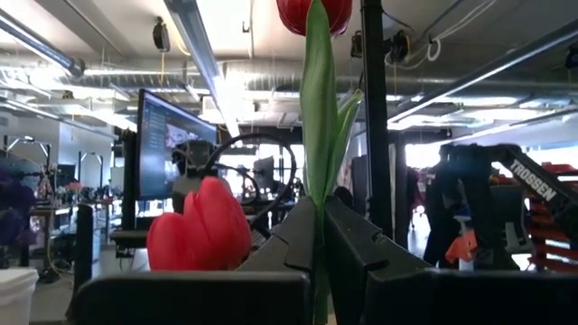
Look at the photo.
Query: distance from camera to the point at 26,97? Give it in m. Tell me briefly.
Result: 4.49 meters or so.
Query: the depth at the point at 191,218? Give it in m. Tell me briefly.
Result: Maybe 0.16 meters.
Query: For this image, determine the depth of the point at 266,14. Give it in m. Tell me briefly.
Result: Roughly 3.20 meters.
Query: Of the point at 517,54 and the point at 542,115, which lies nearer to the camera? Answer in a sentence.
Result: That's the point at 517,54.
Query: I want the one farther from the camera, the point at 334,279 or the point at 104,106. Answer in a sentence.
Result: The point at 104,106 is the farther one.
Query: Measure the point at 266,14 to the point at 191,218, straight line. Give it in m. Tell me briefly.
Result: roughly 3.48 meters
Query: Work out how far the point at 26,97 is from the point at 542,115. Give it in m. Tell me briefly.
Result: About 8.30 meters apart.
